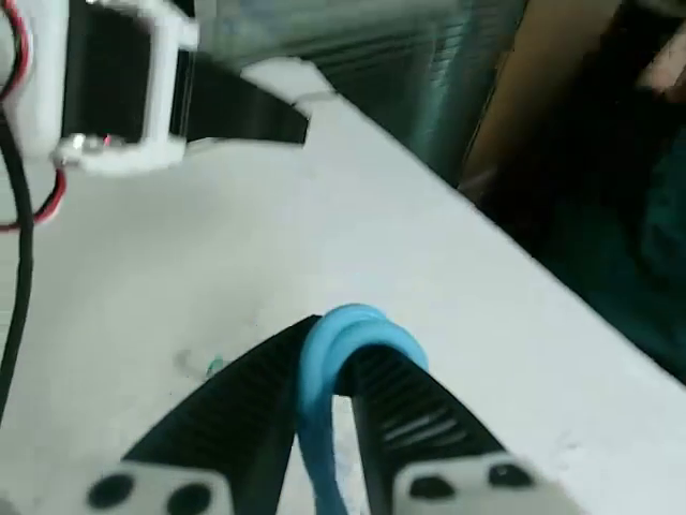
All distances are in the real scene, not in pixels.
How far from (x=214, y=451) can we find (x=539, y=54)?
126.5 centimetres

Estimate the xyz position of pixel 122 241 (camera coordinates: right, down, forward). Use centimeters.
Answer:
(-23.3, -1.6, 49.0)

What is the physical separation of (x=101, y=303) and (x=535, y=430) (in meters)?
0.405

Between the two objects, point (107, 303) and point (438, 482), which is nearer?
point (438, 482)

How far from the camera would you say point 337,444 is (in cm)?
39.3

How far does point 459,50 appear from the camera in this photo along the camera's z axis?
1014mm

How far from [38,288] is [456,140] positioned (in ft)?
3.303

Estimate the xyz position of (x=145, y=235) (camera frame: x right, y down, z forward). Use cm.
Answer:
(-21.5, -2.3, 50.0)

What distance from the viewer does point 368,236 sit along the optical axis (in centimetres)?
54.9

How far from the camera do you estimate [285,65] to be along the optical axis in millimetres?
745

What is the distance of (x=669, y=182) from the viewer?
70.6 cm

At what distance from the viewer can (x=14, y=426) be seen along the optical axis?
36.1 centimetres

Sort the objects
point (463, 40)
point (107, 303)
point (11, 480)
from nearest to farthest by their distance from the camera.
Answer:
point (11, 480)
point (107, 303)
point (463, 40)

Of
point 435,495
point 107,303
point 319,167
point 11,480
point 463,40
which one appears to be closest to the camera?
point 435,495

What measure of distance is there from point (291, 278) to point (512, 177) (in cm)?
118.1

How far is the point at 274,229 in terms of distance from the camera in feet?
1.753

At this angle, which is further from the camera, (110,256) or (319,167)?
(319,167)

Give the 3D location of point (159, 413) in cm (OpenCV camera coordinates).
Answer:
(-15.4, 12.4, 38.5)

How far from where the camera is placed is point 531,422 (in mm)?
432

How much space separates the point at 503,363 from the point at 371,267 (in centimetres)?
16.4

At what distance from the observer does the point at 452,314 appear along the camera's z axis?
19.53 inches

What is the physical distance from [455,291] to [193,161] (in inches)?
13.56
